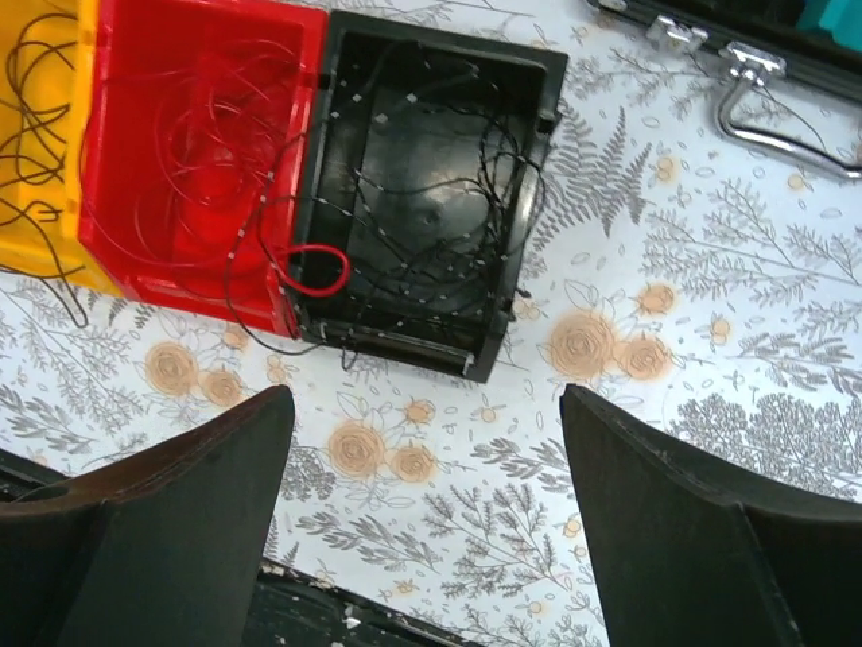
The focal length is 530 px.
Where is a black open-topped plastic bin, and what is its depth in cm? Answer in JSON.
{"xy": [428, 138], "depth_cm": 33.4}
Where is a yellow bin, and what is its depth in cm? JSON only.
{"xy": [46, 34], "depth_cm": 34.6}
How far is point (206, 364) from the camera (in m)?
0.378
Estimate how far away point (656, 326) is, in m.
0.341
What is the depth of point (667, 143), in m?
0.323
